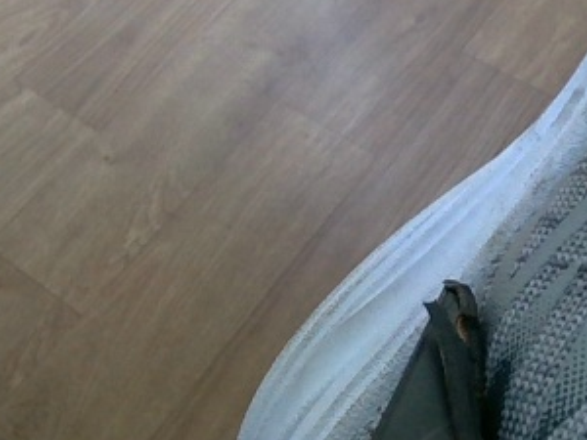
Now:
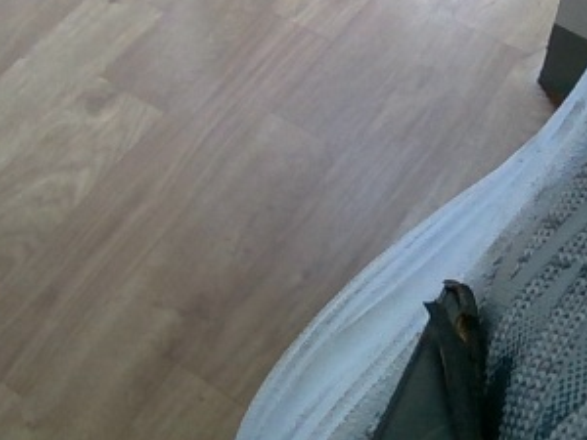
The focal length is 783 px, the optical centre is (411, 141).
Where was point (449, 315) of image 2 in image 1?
on the gripper
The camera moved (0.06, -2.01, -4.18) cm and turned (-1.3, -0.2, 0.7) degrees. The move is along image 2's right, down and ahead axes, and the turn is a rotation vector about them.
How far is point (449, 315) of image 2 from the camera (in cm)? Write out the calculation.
In image 1: it moves with the camera, so can't triangulate
Depth ≈ 8.8 cm
